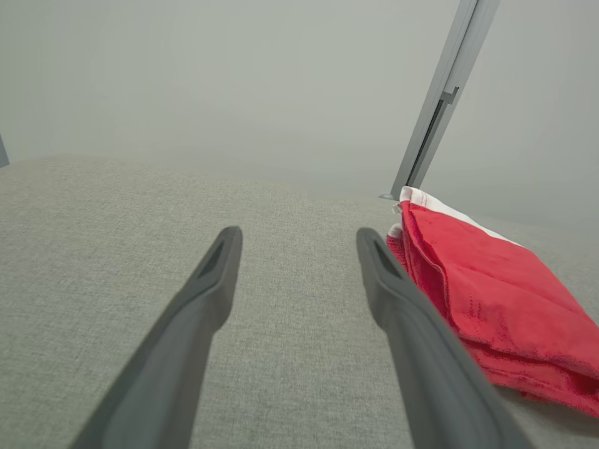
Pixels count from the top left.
Q1. Which of point column 434, row 95 or the garment @ column 510, row 312 is the shorter distance from the camera?
A1. garment @ column 510, row 312

Q2. camera to point column 556, row 434 distance pls
Measure in millimetres. Number only.
A2. 176

Q3. Which has the larger distance to the camera, point column 505, row 73 or point column 472, row 315?
A3. point column 505, row 73

Q4. Find the distance between point column 257, row 343 and the camera. Measure in millimetres. Number only.
A4. 200

Q5. How far away does point column 78, row 395 sit from the point where this was shot, in millimetres? Number only.
A5. 162

Q6. Compute the depth of point column 77, row 337 in camera coordinates. Measure in millimetres. Number only.
A6. 187

Q7. What's the spatial distance between the garment @ column 510, row 312 and point column 472, row 315, in millimetres? Number only.
A7. 25

Q8. How far is point column 257, row 343 to point column 505, row 73, in millimetres? Number only.
A8. 688

